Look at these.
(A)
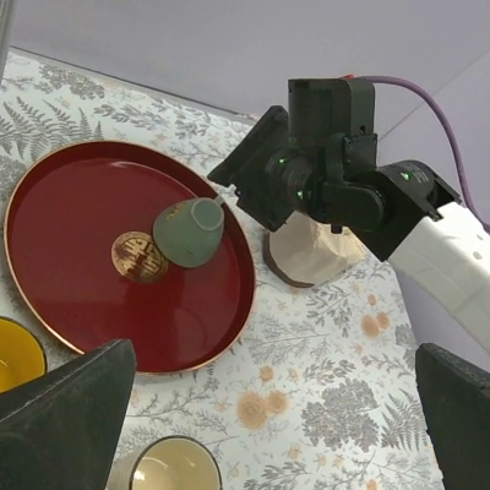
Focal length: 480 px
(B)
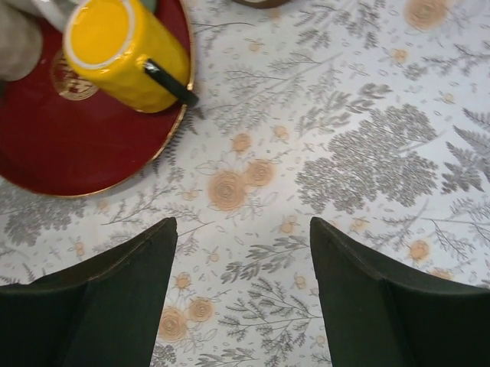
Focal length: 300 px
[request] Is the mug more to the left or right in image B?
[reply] Left.
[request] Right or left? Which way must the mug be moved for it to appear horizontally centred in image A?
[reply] Right.
